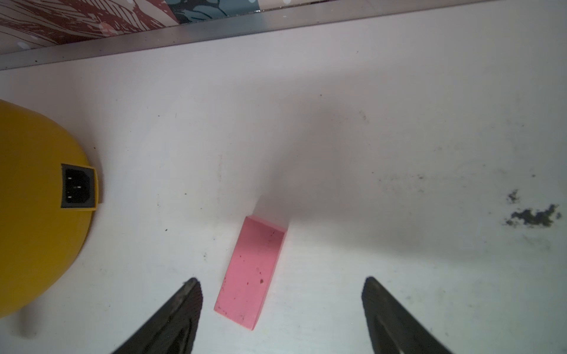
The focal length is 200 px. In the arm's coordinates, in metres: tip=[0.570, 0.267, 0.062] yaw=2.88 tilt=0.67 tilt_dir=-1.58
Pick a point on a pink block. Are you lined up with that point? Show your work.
Pink block: at (249, 274)
Spot straight below the gripper: (295, 265)
Error right in the image ≈ -0.028 m
Error up in the image ≈ -0.003 m
Image right, in the arm's axes = (cos(yaw), sin(yaw)) = (cos(2.88), sin(2.88)) = (-0.966, 0.259)
Image up, in the arm's axes = (-sin(yaw), cos(yaw)) = (-0.259, -0.966)
Move = error right × image right + error up × image up = -0.028 × (-0.966, 0.259) + (-0.003) × (-0.259, -0.966) = (0.028, -0.004) m
Goal = tip + move = (0.570, 0.267) + (0.028, -0.004) = (0.598, 0.263) m
Length of the move = √(0.028² + (-0.004)²) = 0.028 m
Lined up (within 0.02 m)? 0.028 ≥ 0.02, so no
